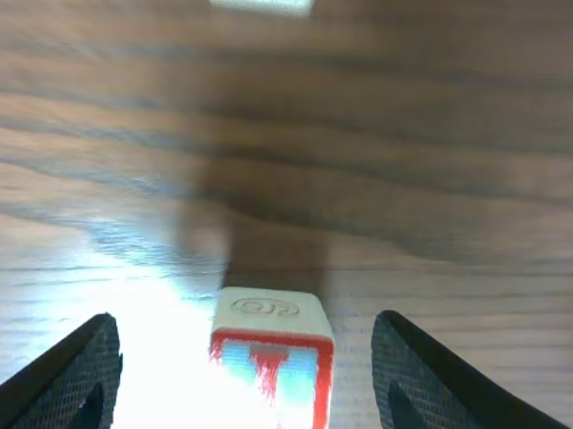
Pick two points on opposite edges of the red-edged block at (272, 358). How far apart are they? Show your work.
True size ≈ 2.9 cm
Opposite edges: (210, 358), (333, 358)
Apparent size = 333 − 210 = 123 px
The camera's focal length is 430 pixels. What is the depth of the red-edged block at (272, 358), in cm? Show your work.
Depth = focal length × true size ÷ apparent size = 430 × 2.9 ÷ 123 = 10.1 cm
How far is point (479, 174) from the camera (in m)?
0.124
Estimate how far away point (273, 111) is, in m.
0.125
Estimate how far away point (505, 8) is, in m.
0.120
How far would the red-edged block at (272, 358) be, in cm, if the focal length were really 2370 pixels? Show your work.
Depth = focal length × true size ÷ apparent size = 2370 × 2.9 ÷ 123 = 55.9 cm
